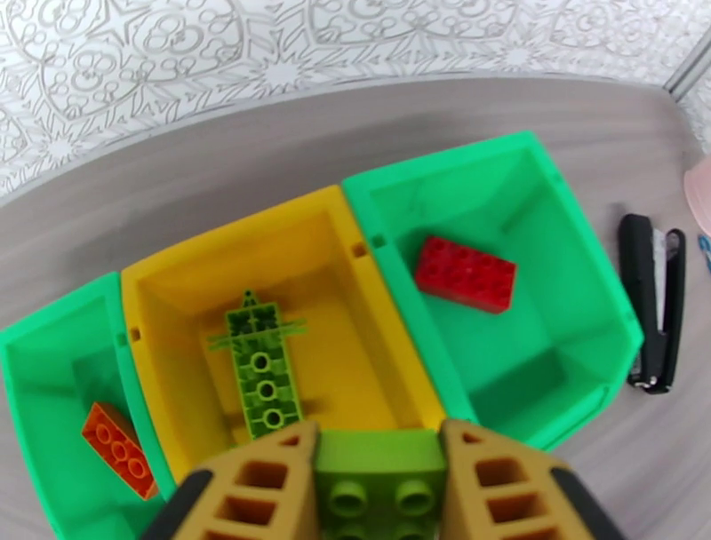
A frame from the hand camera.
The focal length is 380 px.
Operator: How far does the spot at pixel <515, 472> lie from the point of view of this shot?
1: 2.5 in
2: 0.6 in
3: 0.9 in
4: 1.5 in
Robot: 1
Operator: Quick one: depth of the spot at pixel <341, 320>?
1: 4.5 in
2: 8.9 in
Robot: 2
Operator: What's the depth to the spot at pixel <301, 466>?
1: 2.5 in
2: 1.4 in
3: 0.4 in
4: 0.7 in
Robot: 1
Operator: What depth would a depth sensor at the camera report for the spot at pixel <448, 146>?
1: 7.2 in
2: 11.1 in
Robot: 2
